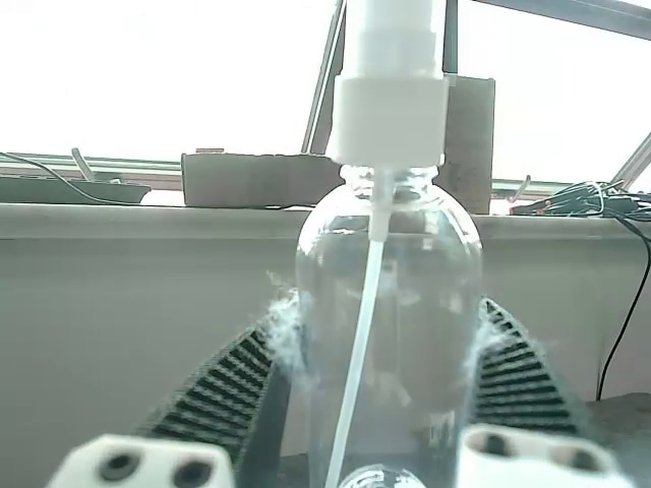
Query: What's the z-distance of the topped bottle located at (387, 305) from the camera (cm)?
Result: 10.5 centimeters
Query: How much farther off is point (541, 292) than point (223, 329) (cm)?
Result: 14.3 centimeters
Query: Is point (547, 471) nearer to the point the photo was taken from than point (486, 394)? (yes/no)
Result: Yes
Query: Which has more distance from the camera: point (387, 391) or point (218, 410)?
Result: Point (387, 391)
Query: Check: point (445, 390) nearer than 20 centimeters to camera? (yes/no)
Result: Yes
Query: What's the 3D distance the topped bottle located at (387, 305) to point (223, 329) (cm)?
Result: 39.0 centimeters
